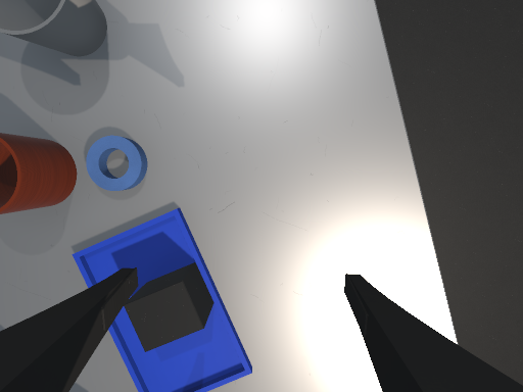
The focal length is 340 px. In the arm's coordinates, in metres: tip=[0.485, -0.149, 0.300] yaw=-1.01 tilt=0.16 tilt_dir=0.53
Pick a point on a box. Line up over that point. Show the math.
Box: pixel (170, 307)
Spot straight below the gripper: (255, 213)
Gap right in the picture ≈ -0.076 m
Gap up in the picture ≈ -0.081 m
Picture right, in the arm's axes = (cos(yaw), sin(yaw)) = (cos(-1.01), sin(-1.01)) = (0.532, -0.847)
Picture up, in the arm's axes = (-sin(yaw), cos(yaw)) = (0.847, 0.532)
Move = gap right · picture right + gap up · picture up = -0.076 · (0.532, -0.847) + (-0.081) · (0.847, 0.532) = (-0.109, 0.021) m
New position = tip + move = (0.485, -0.149) + (-0.109, 0.021) = (0.376, -0.128) m
Length of the move = √((-0.109)² + 0.021²) = 0.111 m
Already lined up (within 0.02 m)? 0.111 ≥ 0.02, so no
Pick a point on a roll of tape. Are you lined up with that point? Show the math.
Roll of tape: pixel (102, 170)
Spot straight below the gripper: (255, 213)
Gap right in the picture ≈ -0.163 m
Gap up in the picture ≈ 0.043 m
Picture right, in the arm's axes = (cos(yaw), sin(yaw)) = (cos(-1.01), sin(-1.01)) = (0.532, -0.847)
Picture up, in the arm's axes = (-sin(yaw), cos(yaw)) = (0.847, 0.532)
Move = gap right · picture right + gap up · picture up = -0.163 · (0.532, -0.847) + 0.043 · (0.847, 0.532) = (-0.050, 0.161) m
New position = tip + move = (0.485, -0.149) + (-0.050, 0.161) = (0.435, 0.012) m
Length of the move = √((-0.050)² + 0.161²) = 0.169 m
Lined up (within 0.02 m)? 0.169 ≥ 0.02, so no
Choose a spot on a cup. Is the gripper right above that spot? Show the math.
Cup: pixel (63, 30)
Spot straight below the gripper: (255, 213)
Gap right in the picture ≈ -0.168 m
Gap up in the picture ≈ 0.165 m
Picture right, in the arm's axes = (cos(yaw), sin(yaw)) = (cos(-1.01), sin(-1.01)) = (0.532, -0.847)
Picture up, in the arm's axes = (-sin(yaw), cos(yaw)) = (0.847, 0.532)
Move = gap right · picture right + gap up · picture up = -0.168 · (0.532, -0.847) + 0.165 · (0.847, 0.532) = (0.050, 0.230) m
New position = tip + move = (0.485, -0.149) + (0.050, 0.230) = (0.535, 0.081) m
Length of the move = √(0.050² + 0.230²) = 0.235 m
Lined up (within 0.02 m)? 0.235 ≥ 0.02, so no
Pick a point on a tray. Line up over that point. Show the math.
Tray: pixel (184, 357)
Spot straight below the gripper: (255, 213)
Gap right in the picture ≈ -0.077 m
Gap up in the picture ≈ -0.166 m
Picture right, in the arm's axes = (cos(yaw), sin(yaw)) = (cos(-1.01), sin(-1.01)) = (0.532, -0.847)
Picture up, in the arm's axes = (-sin(yaw), cos(yaw)) = (0.847, 0.532)
Move = gap right · picture right + gap up · picture up = -0.077 · (0.532, -0.847) + (-0.166) · (0.847, 0.532) = (-0.182, -0.023) m
New position = tip + move = (0.485, -0.149) + (-0.182, -0.023) = (0.303, -0.172) m
Length of the move = √((-0.182)² + (-0.023)²) = 0.183 m
Already lined up (within 0.02 m)? 0.183 ≥ 0.02, so no
